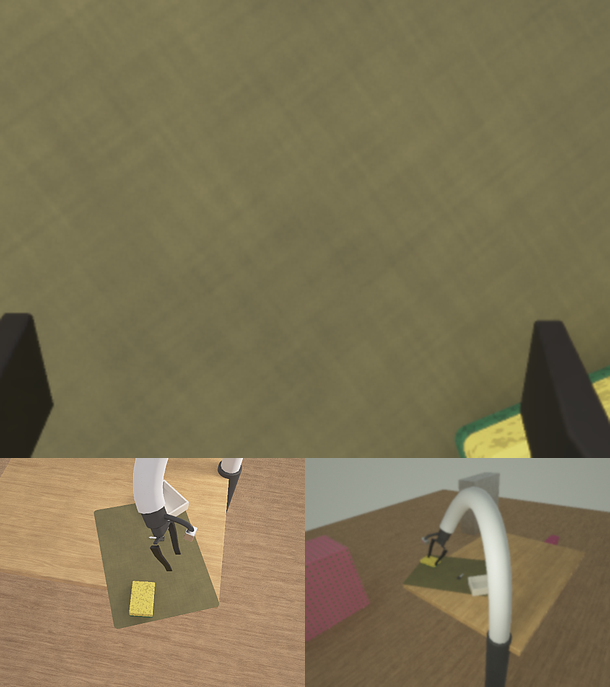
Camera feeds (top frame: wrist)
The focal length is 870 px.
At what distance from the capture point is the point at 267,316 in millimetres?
205

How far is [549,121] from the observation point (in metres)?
0.214

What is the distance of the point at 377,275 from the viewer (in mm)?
209

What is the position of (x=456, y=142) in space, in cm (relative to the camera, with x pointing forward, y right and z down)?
(21.0, 3.7, -2.1)

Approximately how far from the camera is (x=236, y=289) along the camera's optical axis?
0.667 ft

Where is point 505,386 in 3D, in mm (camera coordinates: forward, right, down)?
(215, 51, 40)

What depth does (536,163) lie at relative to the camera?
214 millimetres

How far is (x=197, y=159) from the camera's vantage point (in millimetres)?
200

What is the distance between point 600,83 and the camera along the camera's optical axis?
0.215m

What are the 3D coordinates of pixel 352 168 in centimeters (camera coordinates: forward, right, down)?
(20.6, 1.1, -1.4)

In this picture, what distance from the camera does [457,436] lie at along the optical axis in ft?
0.692

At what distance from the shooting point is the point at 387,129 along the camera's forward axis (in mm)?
207
